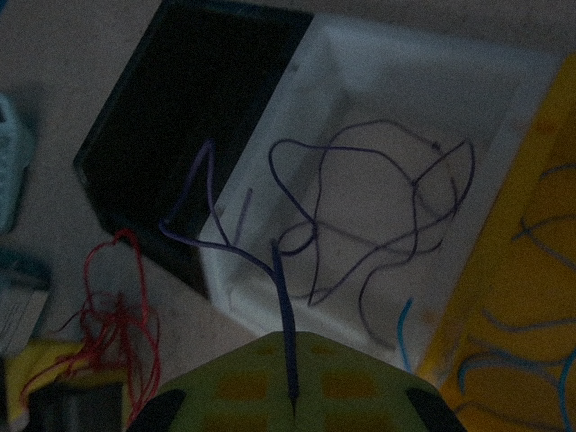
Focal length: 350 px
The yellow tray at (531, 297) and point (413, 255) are 6.5 cm apart.
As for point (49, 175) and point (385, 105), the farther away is point (49, 175).
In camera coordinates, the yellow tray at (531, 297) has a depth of 19.1 cm.
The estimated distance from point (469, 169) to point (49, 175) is 39.2 cm.
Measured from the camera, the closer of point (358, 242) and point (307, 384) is point (307, 384).
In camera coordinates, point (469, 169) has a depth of 21.9 cm.
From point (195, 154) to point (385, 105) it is 15.7 cm.
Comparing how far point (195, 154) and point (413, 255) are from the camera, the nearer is point (413, 255).
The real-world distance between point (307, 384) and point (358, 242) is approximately 17.4 cm.
